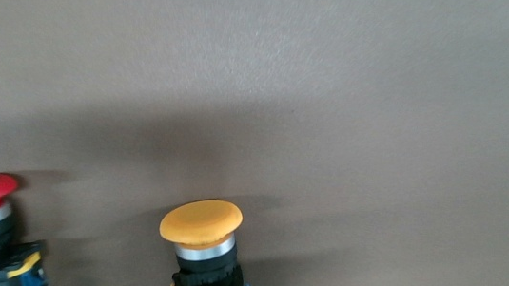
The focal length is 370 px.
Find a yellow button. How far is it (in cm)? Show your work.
Pixel: (199, 223)
Endpoints: (159, 232), (242, 216)
Apparent span = √((242 - 159)² + (232 - 216)²) = 85 px
True span ≈ 4.0 cm
Distance = focal length · true span / apparent span = 370 · 4.0 / 85 = 17.4 cm
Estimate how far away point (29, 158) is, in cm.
18.0
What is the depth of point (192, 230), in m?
0.17
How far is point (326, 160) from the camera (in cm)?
19.2
